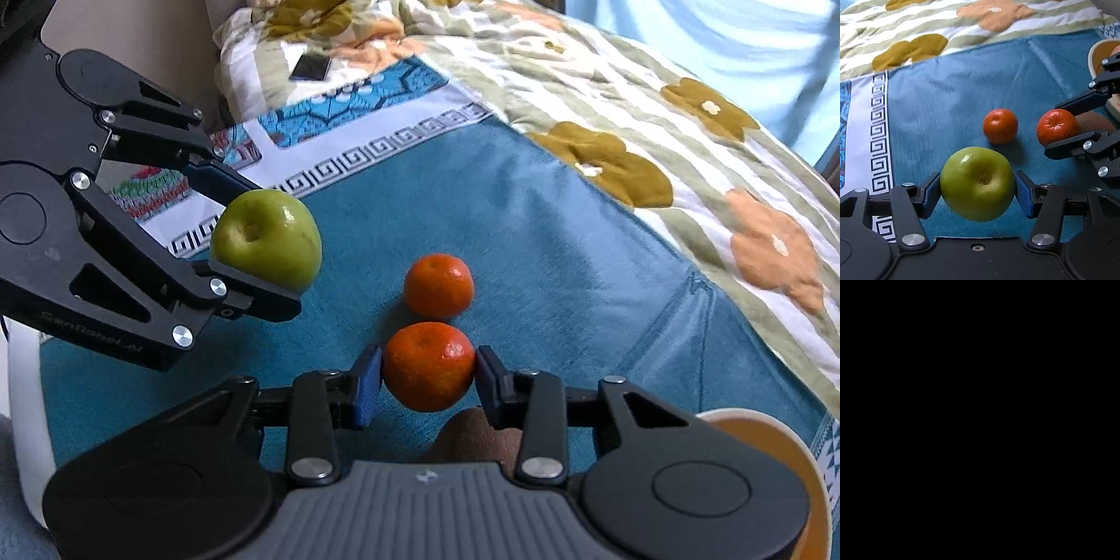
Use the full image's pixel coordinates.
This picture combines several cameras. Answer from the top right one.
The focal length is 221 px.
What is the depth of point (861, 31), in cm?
79.0
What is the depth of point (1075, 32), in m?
0.37
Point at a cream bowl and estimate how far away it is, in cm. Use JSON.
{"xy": [1096, 60], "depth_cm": 27.6}
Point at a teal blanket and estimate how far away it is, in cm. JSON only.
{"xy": [953, 93], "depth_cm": 28.7}
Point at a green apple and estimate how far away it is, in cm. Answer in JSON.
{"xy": [978, 183], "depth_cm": 12.9}
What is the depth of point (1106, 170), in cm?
11.6
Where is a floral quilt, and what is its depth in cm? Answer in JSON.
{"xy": [953, 11], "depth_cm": 78.9}
